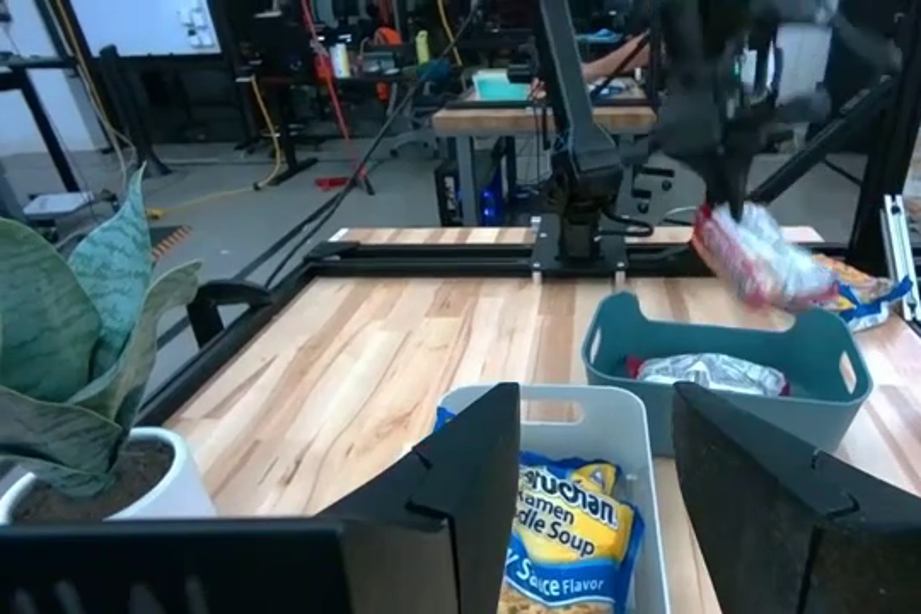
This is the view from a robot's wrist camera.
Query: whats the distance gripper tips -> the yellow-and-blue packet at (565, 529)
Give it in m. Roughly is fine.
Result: It measures 0.21 meters.
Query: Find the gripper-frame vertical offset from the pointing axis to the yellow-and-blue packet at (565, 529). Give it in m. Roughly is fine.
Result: It's 0.16 meters down.
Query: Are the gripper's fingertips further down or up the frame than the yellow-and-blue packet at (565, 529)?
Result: The gripper's fingertips are further up in the frame.
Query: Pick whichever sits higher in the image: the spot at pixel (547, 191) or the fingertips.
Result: In the image, the spot at pixel (547, 191) appears higher than the fingertips.
